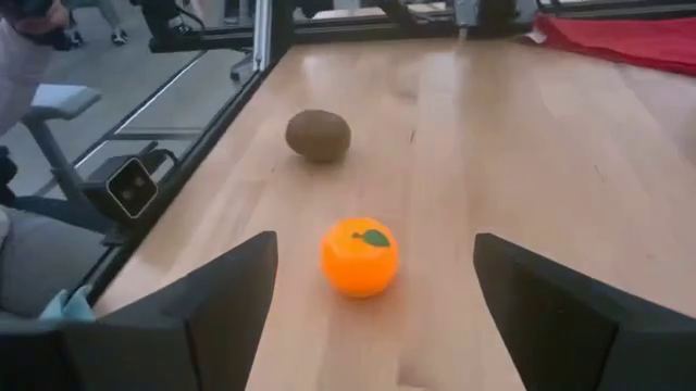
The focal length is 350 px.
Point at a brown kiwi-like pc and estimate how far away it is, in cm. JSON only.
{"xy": [317, 133], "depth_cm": 34.0}
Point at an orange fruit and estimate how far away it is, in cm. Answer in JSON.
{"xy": [361, 257], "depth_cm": 21.9}
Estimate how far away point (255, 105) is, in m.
0.482
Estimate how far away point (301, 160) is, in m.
0.375
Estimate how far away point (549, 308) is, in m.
0.075
